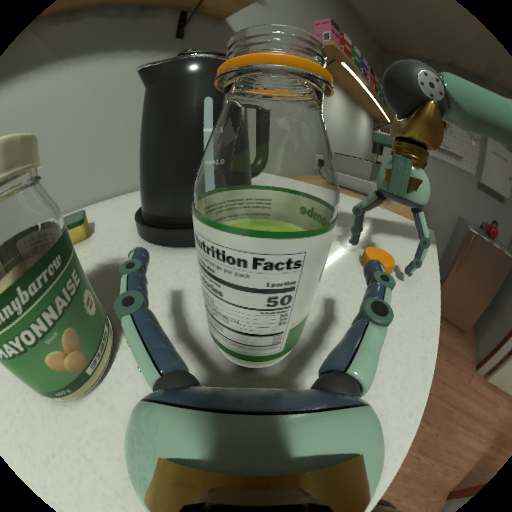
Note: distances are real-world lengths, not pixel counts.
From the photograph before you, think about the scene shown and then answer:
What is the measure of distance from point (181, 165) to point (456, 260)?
183.7 centimetres

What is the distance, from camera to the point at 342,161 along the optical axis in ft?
2.355

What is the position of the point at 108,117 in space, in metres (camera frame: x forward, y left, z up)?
(0.284, 0.348, 0.327)

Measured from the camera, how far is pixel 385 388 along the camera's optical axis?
0.081 metres

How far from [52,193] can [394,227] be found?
29.71 inches

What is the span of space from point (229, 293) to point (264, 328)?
2.1cm

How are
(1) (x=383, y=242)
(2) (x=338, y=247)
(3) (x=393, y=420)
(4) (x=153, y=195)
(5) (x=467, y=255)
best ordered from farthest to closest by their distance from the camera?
(5) (x=467, y=255), (1) (x=383, y=242), (2) (x=338, y=247), (4) (x=153, y=195), (3) (x=393, y=420)

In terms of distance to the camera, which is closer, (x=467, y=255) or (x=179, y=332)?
(x=179, y=332)

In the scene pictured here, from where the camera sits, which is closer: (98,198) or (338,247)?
(338,247)

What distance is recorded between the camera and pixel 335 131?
94.5cm

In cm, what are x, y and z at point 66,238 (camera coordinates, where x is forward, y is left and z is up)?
(6.3, 9.2, 0.9)

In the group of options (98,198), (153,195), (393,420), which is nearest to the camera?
(393,420)

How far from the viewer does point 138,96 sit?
30.5cm

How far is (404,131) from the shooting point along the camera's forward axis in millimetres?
104

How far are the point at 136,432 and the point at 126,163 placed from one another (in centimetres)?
53.9

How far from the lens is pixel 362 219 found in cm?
18.8

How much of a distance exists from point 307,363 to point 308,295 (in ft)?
0.189

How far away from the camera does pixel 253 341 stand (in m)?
0.079

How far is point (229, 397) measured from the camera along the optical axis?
2.9 cm

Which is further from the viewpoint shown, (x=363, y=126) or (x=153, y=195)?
(x=363, y=126)

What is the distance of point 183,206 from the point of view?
0.613 ft

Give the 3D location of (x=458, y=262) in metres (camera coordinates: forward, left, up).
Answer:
(0.946, -1.597, -0.051)

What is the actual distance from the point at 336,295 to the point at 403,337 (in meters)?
0.068
